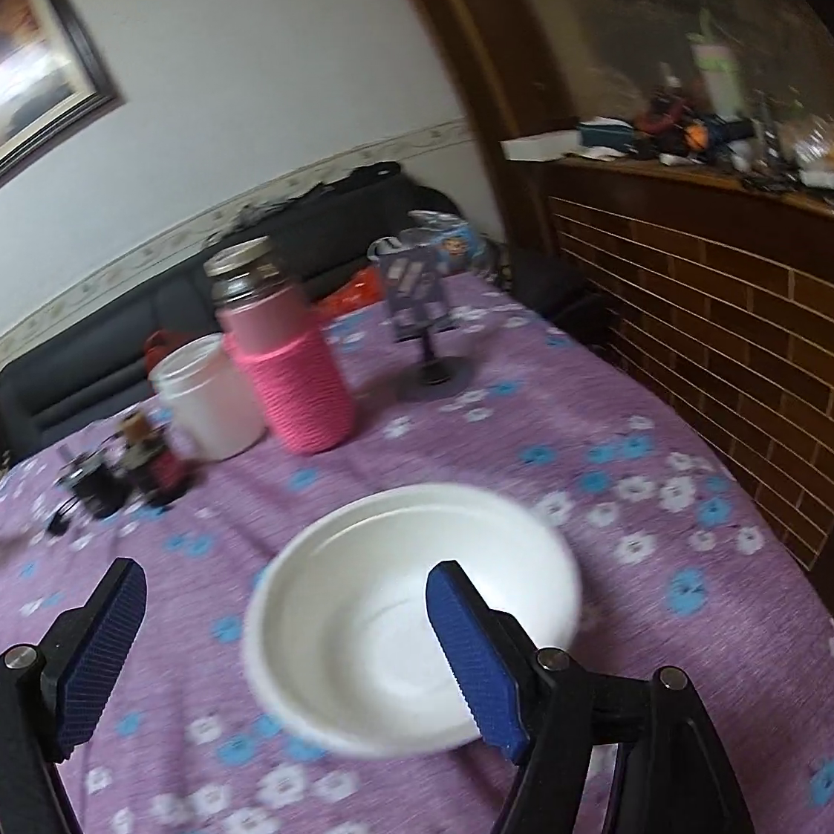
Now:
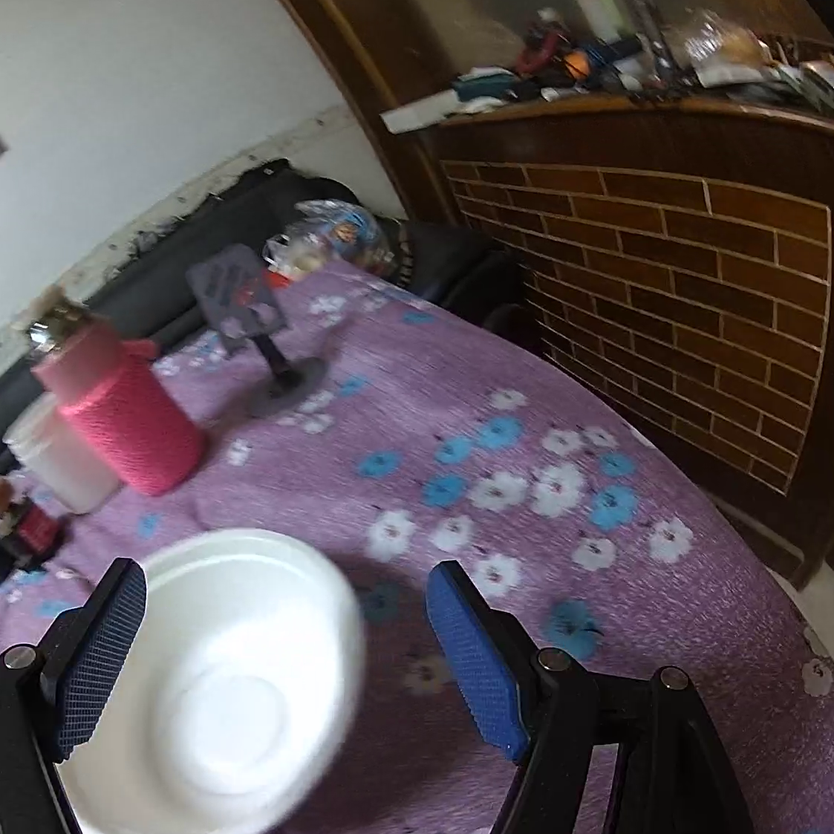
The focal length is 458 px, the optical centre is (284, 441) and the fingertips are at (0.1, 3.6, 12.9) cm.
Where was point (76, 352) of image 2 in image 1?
[272, 305]
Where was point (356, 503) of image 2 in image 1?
[520, 482]
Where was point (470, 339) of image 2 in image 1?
[603, 369]
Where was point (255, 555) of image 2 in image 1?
[462, 505]
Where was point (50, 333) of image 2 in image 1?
[249, 281]
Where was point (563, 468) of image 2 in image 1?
[681, 480]
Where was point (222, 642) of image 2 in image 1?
[407, 581]
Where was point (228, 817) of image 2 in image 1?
[409, 730]
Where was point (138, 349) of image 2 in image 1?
[318, 315]
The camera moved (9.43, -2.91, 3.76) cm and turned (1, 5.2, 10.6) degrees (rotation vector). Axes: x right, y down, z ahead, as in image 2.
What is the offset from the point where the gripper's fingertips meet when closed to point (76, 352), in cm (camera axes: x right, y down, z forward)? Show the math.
Match in image 1: (272, 305)
Lens distortion: too large to triangulate
Depth ~ 30.1 cm
Right of the camera ~ -15.0 cm
Down from the camera ~ -6.4 cm
From the fingertips = (right, down, depth) - fingertips = (-15.0, -6.4, 30.1) - (0.1, 3.6, 12.9) = (-15.1, -10.0, 17.2) cm
Between the fingers? no
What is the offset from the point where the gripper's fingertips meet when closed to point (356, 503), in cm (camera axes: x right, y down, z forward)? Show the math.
Match in image 1: (520, 482)
Lens distortion: too large to triangulate
Depth ~ 24.7 cm
Right of the camera = (x - centre x) * depth / focal length = (356 - 284) * 24.7 / 458 = 3.9 cm
Down from the camera = (y - centre y) * depth / focal length = (503 - 441) * 24.7 / 458 = 3.3 cm
From the fingertips = (right, down, depth) - fingertips = (3.9, 3.3, 24.7) - (0.1, 3.6, 12.9) = (3.8, -0.3, 11.8) cm
Between the fingers? no
